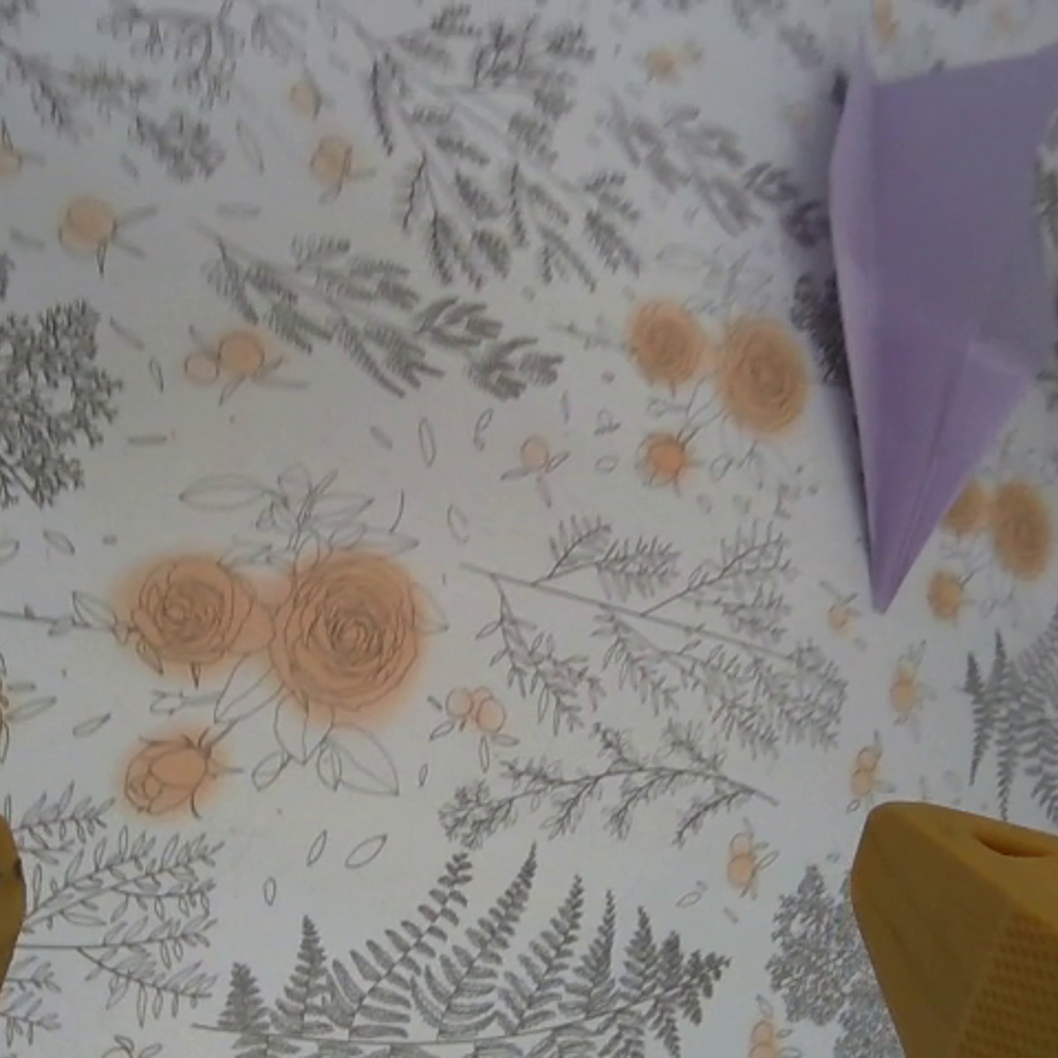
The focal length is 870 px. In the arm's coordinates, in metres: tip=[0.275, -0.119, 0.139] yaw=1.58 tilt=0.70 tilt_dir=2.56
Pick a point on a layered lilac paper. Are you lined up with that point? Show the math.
Layered lilac paper: pixel (940, 254)
Where the gripper would land if lowered straight down: (208, 736)
Gap right in the picture ≈ 0.270 m
Gap up in the picture ≈ 0.165 m
Picture right, in the arm's axes = (cos(yaw), sin(yaw)) = (cos(1.58), sin(1.58)) = (-0.009, 1.000)
Picture up, in the arm's axes = (-sin(yaw), cos(yaw)) = (-1.000, -0.009)
Move = gap right * picture right + gap up * picture up = 0.270 * (-0.009, 1.000) + 0.165 * (-1.000, -0.009) = (-0.167, 0.269) m
New position = tip + move = (0.275, -0.119) + (-0.167, 0.269) = (0.108, 0.150) m
Distance to move = sqrt((-0.167)^2 + 0.269^2) = 0.317 m
Lined up (within 0.02 m)? 0.317 >= 0.02, so no
